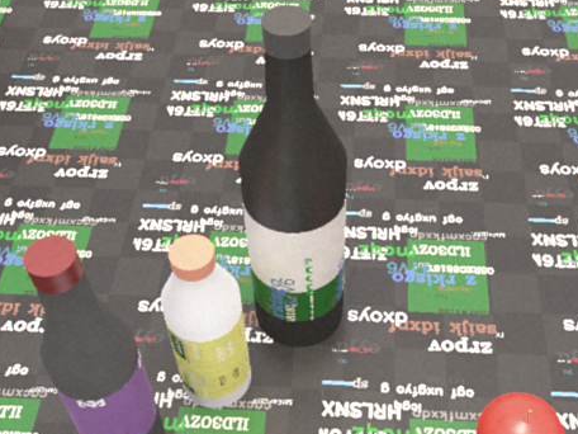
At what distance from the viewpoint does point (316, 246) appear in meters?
0.599

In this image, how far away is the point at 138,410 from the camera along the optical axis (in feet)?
1.899

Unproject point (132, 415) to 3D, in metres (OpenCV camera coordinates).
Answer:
(-0.109, 0.138, 0.575)

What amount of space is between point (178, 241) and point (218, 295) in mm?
46

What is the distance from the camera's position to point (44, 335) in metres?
0.520

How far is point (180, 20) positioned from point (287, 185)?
1.676 feet

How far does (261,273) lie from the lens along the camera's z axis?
636 mm

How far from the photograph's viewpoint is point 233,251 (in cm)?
76.6

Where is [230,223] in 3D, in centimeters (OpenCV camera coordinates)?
(-5.6, 0.7, 78.8)

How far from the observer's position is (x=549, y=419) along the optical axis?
0.585 m

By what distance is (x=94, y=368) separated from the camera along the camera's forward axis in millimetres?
520

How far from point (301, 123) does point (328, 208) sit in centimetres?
7.1

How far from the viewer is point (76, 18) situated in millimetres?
1008
